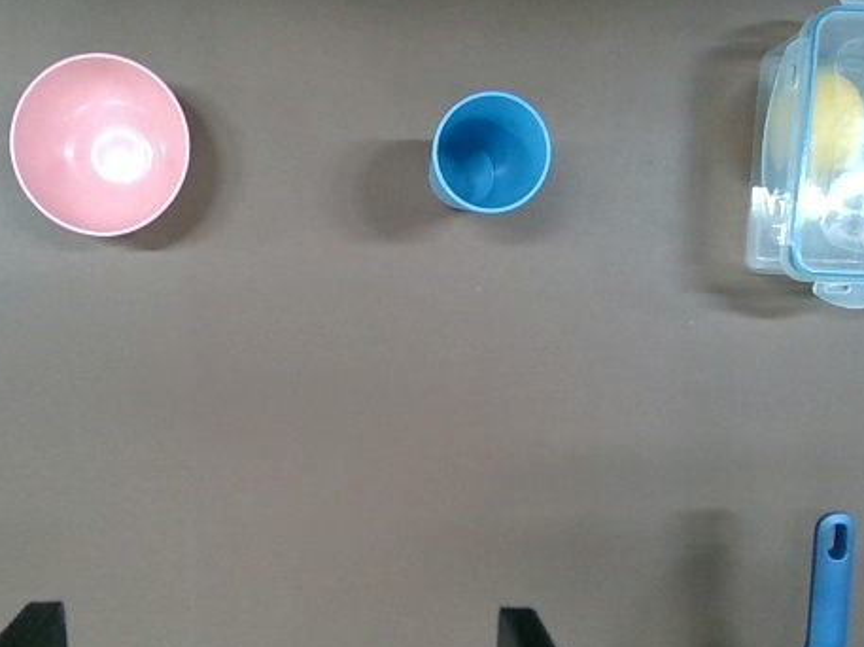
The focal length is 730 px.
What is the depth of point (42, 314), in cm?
61.3
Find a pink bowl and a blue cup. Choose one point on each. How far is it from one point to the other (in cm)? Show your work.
Pink bowl: at (99, 135), depth ≈ 58.5 cm
Blue cup: at (490, 163), depth ≈ 60.7 cm
Difference in the image plane ≈ 31.9 cm
Depth difference = 60.7 − 58.5 = 2.2 cm
Total distance = √(difference in the image plane² + depth difference²) = √(31.9² + 2.2²) = 32.0 cm
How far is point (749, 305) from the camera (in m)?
0.627
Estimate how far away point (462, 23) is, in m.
0.599
